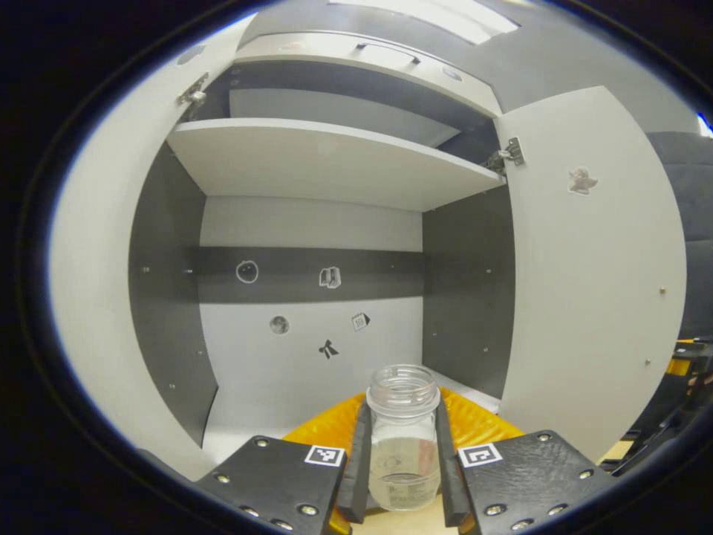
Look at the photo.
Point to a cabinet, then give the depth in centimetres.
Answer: <313, 223>, 48cm
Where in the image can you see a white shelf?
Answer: <327, 159>
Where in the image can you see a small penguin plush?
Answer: not in view
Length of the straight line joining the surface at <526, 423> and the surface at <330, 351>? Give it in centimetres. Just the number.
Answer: 42
